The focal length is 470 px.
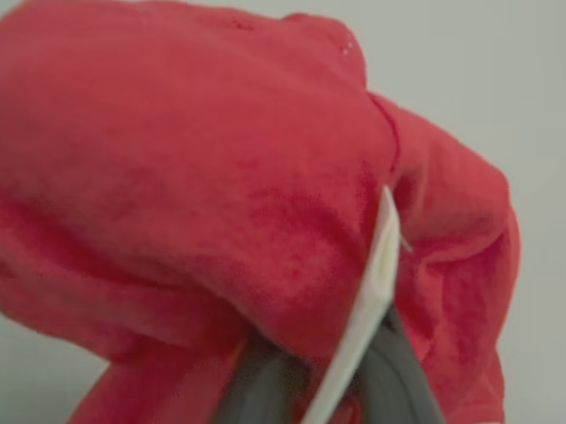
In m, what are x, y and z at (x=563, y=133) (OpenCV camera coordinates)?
(0.232, -0.066, 0.359)

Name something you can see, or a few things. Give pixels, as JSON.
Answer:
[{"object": "red garment", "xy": [187, 177]}]

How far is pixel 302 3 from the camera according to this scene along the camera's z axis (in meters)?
0.308

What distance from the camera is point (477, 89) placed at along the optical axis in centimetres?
33.9

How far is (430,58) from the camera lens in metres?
0.328

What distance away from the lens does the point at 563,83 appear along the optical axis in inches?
13.47

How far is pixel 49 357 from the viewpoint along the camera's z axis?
15.49 inches

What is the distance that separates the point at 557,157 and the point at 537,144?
2.6cm

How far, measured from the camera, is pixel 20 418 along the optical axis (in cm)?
41.6

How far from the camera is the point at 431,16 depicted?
0.317 metres

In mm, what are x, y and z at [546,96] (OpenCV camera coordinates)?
(208, -93, 345)

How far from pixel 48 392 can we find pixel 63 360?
38 mm

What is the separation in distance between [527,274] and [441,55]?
0.225 meters

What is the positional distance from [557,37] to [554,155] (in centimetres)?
9.5

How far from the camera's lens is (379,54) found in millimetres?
325
